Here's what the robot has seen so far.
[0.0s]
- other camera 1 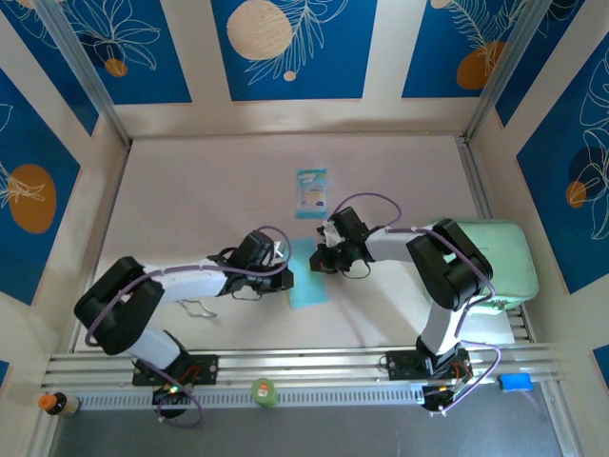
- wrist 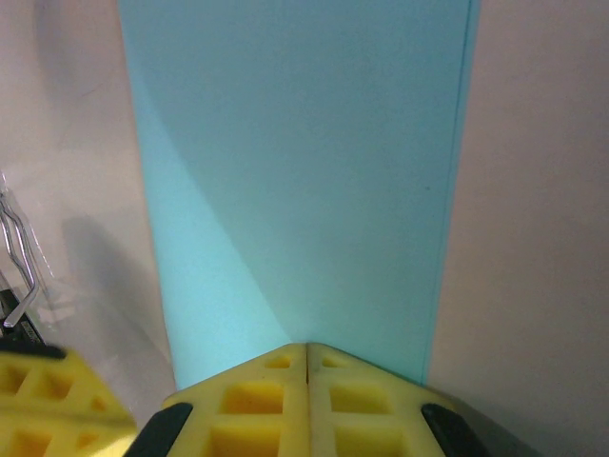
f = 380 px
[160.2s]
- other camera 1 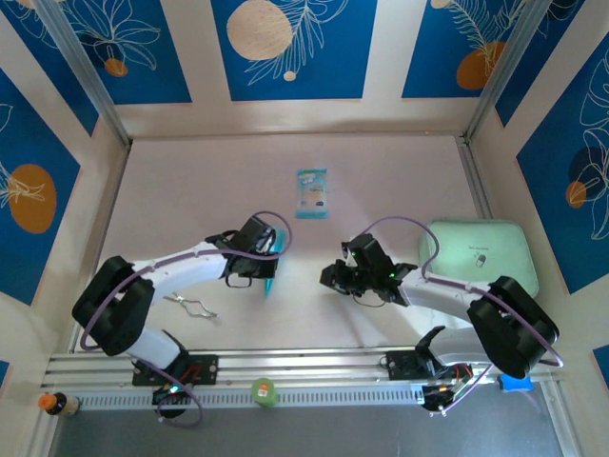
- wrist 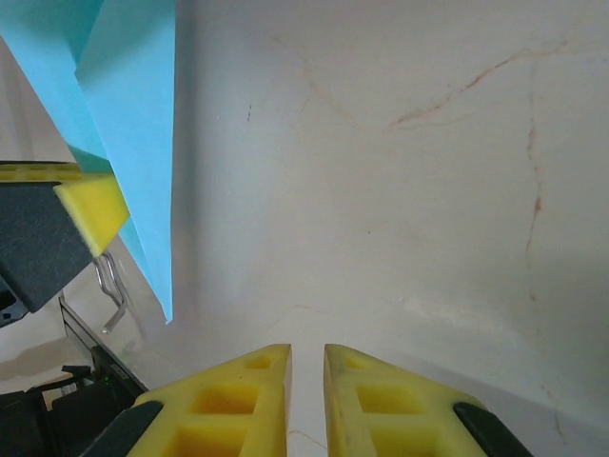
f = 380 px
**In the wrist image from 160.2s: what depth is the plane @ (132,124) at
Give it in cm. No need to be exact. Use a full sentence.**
The range from the camera to the plane @ (132,124) is 16 centimeters.

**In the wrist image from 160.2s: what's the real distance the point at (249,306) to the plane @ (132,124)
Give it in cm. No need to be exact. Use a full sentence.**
A straight line from the point at (249,306) to the plane @ (132,124) would be 10 centimeters long.

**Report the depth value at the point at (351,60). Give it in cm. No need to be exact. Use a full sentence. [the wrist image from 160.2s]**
The camera is separated from the point at (351,60) by 12 centimeters.

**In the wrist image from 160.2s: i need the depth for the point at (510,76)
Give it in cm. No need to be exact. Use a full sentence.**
Seen from the camera, the point at (510,76) lies at a depth of 9 centimeters.

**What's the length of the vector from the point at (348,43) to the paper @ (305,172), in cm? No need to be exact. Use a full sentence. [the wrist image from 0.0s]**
The point at (348,43) and the paper @ (305,172) sit about 3 centimeters from each other.

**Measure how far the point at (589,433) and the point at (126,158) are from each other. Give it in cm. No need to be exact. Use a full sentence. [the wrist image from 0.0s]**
The Euclidean distance from the point at (589,433) to the point at (126,158) measures 15 centimeters.

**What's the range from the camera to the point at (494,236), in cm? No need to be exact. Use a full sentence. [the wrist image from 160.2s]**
The distance between the lens and the point at (494,236) is 10 centimeters.

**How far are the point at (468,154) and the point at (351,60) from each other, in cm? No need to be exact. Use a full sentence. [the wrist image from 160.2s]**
In the real scene, the point at (468,154) and the point at (351,60) are separated by 5 centimeters, point to point.

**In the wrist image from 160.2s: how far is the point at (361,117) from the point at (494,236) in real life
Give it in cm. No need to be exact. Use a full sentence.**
From the point at (494,236) to the point at (361,117) it is 5 centimeters.

